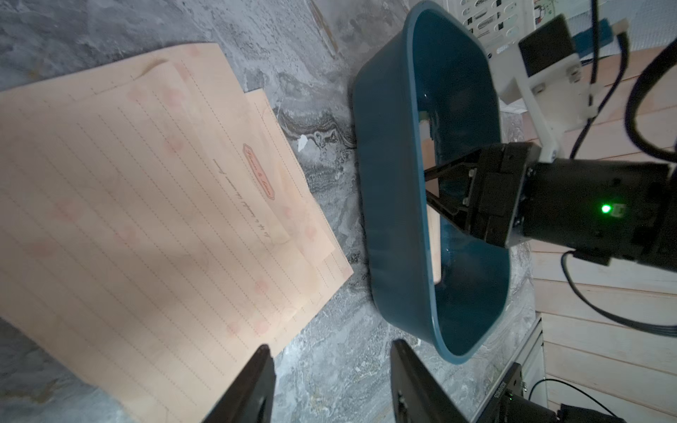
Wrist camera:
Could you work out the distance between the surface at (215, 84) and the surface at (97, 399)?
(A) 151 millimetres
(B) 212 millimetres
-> (A) 151 millimetres
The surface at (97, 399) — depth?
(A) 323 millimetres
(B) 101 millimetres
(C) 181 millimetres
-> (B) 101 millimetres
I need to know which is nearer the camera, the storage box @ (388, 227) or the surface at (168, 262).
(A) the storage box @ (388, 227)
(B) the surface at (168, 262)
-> (B) the surface at (168, 262)
